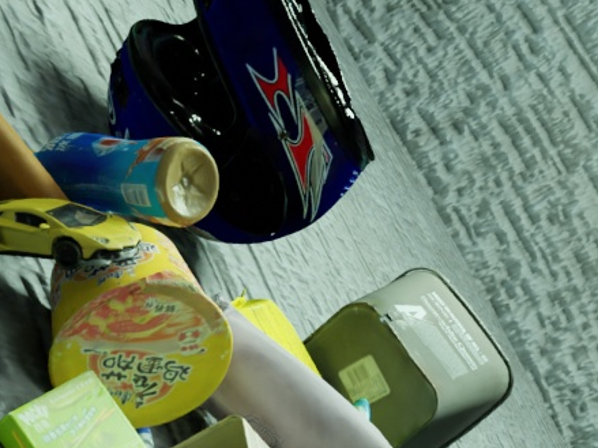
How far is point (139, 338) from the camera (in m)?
0.907
